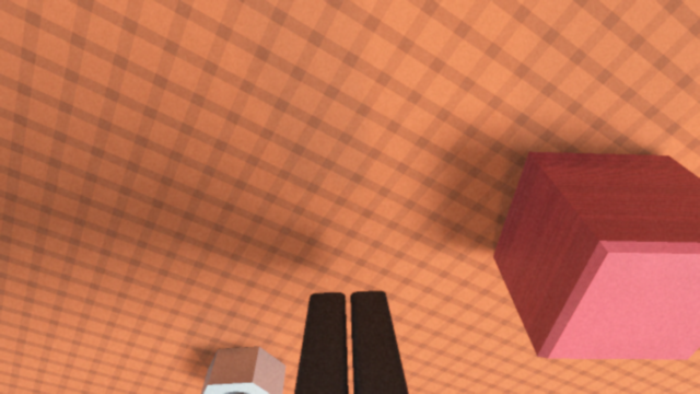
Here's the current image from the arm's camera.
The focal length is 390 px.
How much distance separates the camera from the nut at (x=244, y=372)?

About 13.2 cm.

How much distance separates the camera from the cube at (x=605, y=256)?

About 6.9 cm.

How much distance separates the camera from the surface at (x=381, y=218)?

About 10.8 cm.

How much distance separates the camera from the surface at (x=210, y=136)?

About 9.2 cm.

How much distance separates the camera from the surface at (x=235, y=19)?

About 7.8 cm.

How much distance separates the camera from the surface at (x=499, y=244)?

About 11.0 cm.

